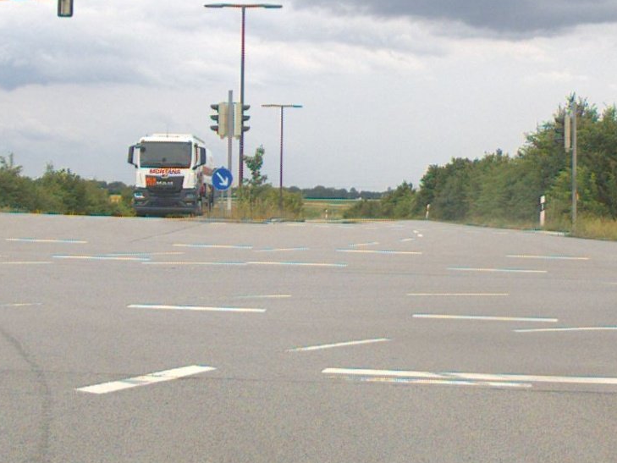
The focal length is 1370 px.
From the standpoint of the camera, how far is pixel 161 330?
12.4 meters

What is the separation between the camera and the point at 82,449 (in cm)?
725

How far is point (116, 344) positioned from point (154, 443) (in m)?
3.96

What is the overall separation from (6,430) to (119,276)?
992 centimetres

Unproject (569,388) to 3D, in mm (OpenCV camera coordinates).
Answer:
(1844, 1051, 9674)

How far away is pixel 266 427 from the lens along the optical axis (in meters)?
7.96

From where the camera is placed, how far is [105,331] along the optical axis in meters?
12.1

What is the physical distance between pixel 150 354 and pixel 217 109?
2926 cm

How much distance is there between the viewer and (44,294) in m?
15.3

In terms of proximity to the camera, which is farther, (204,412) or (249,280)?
(249,280)

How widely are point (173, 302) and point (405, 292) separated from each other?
123 inches

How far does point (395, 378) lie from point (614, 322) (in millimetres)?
4610

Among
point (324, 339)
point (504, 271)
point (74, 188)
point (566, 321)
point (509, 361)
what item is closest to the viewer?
point (509, 361)

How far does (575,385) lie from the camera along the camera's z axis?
9738 mm

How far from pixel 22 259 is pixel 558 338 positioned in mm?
10242

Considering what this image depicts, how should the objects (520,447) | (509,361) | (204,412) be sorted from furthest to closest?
(509,361)
(204,412)
(520,447)

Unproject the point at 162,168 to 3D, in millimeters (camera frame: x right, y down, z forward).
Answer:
(-5566, -2278, 52101)

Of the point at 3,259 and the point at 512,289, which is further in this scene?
the point at 3,259

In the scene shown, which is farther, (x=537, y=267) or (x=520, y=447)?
(x=537, y=267)

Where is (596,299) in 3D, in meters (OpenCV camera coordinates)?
(3.38, 0.76, 16.01)

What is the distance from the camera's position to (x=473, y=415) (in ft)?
28.2

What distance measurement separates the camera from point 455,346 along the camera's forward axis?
1158cm

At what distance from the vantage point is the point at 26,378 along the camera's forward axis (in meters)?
9.52
